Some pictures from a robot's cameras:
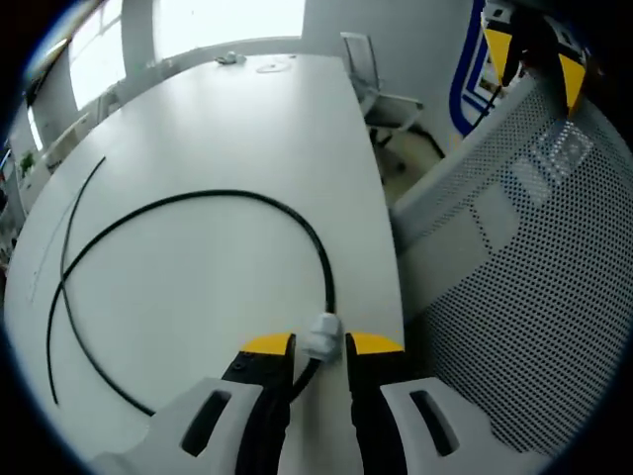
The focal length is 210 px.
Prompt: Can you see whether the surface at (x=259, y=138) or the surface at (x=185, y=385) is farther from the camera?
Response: the surface at (x=259, y=138)

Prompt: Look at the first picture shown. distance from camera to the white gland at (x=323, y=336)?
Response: 0.117 m

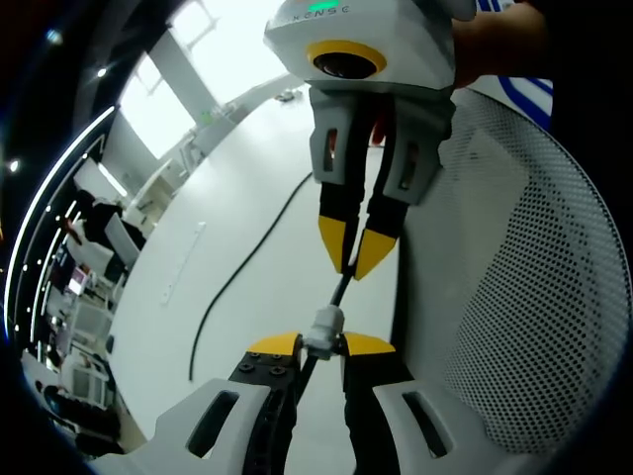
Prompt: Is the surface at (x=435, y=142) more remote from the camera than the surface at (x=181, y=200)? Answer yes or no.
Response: no

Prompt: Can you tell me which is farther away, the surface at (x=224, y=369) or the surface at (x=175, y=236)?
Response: the surface at (x=175, y=236)

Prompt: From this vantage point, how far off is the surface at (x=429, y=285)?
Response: 0.244 m

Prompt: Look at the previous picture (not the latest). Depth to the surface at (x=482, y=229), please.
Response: 0.124 m

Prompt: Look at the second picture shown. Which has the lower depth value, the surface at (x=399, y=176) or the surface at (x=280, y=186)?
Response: the surface at (x=399, y=176)

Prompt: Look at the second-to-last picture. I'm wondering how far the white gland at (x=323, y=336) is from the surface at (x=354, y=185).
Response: 0.162 m

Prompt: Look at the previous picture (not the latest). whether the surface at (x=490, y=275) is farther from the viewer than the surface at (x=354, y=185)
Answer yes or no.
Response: no

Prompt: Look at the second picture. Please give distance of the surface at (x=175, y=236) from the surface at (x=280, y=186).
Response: 0.483 m

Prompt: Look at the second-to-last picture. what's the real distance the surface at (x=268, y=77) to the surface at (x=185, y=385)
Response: 0.790 m

